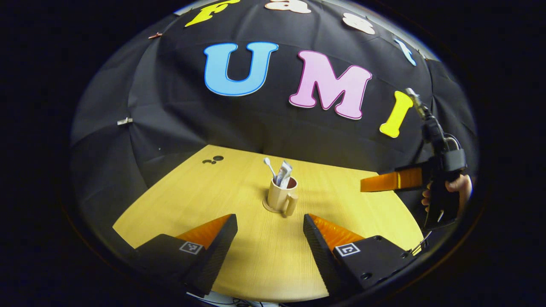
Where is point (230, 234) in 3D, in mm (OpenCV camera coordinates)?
(-45, 92, 118)

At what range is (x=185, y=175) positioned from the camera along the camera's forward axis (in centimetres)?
45.4

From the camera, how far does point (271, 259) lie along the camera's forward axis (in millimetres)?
231

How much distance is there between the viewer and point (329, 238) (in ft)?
0.29

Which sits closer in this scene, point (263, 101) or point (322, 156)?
point (263, 101)

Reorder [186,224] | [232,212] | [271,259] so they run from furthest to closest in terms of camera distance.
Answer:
[232,212], [186,224], [271,259]

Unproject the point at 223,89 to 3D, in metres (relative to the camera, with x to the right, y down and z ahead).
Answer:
(-0.225, -0.350, 0.518)

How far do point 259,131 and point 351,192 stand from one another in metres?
0.55

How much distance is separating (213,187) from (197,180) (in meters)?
0.08

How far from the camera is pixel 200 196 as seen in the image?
1.253 ft

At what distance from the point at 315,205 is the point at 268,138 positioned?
429mm

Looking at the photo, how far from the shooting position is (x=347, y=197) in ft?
1.61

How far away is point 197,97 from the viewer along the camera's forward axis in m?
0.55

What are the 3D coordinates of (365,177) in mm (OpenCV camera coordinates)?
(535, 130, 660)

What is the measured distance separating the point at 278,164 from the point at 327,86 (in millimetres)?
489

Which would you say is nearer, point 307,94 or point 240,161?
point 307,94

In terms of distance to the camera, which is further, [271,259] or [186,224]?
[186,224]

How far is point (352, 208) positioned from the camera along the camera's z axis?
42.4 cm

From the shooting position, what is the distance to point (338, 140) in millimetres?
636

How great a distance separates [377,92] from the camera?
46.2 cm

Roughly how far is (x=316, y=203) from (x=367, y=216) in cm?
21.6

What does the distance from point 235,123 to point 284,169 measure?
44.6 centimetres

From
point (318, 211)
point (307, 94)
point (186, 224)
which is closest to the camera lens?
point (186, 224)
